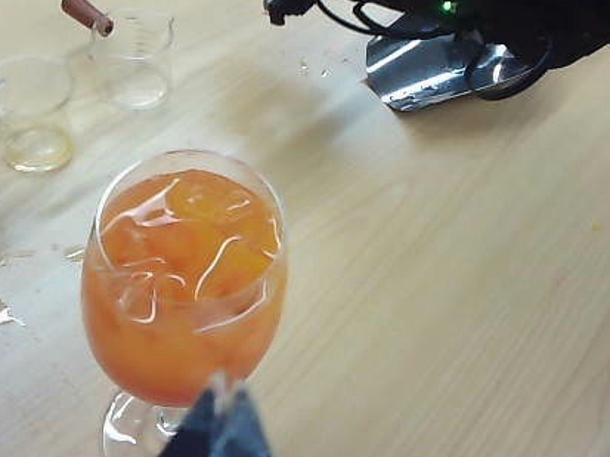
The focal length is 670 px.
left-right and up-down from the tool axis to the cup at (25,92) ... Left 18.2 centimeters; down 12.0 centimeters
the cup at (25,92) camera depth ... 48.6 centimeters
